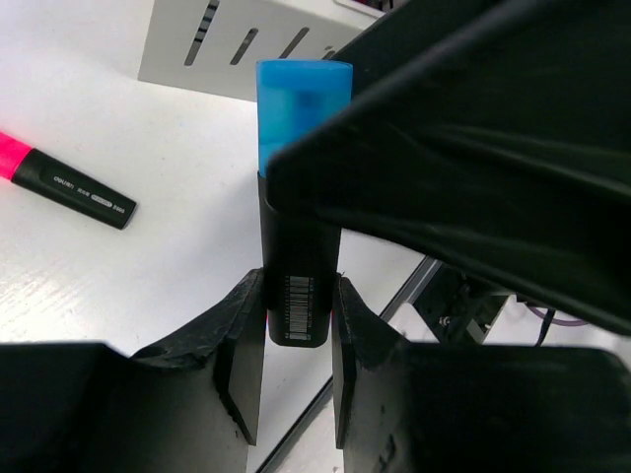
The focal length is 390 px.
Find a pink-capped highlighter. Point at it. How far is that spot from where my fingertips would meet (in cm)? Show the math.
Where the fingertips would meet: at (299, 283), depth ~ 14.9 cm
Pink-capped highlighter: at (30, 168), depth ~ 25.1 cm
Ahead = object depth - fingertip depth = 25.1 - 14.9 = 10.2 cm
Right of the fingertips ~ -18.1 cm
Down from the fingertips ~ -6.4 cm
Straight-line distance = sqrt(ahead**2 + right**2 + down**2) = sqrt(10.2**2 + (-18.1)**2 + (-6.4)**2) = 21.7 cm
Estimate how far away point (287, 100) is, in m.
0.10
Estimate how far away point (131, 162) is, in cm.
29.7
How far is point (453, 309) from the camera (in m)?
0.44
